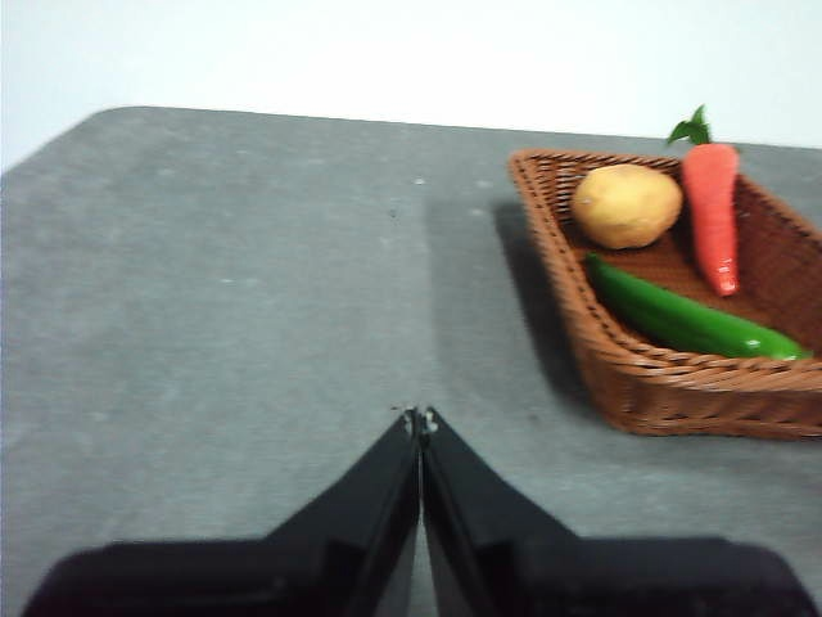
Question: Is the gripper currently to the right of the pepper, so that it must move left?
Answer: no

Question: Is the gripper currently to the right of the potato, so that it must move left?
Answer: no

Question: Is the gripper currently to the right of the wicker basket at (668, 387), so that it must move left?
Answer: no

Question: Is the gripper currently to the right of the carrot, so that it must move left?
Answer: no

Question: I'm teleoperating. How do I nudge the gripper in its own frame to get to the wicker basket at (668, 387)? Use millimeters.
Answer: In the gripper's own frame, the offset from the fingertips to the wicker basket at (668, 387) is 104 mm right, 46 mm down and 105 mm forward.

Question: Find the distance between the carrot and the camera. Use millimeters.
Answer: Measured from the camera, the carrot is 428 mm away.

